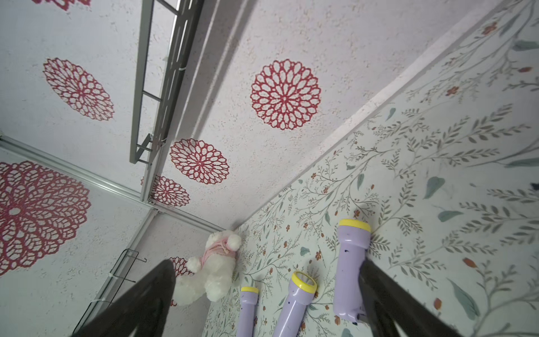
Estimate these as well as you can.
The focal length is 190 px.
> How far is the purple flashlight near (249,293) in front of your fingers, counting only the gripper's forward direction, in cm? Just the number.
22.3
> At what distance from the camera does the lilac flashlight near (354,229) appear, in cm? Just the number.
27.4
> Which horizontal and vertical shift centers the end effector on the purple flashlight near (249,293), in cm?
left 4.5, down 38.5
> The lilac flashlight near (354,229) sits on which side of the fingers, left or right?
right
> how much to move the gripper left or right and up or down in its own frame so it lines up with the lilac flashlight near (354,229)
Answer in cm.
right 12.6, down 11.3
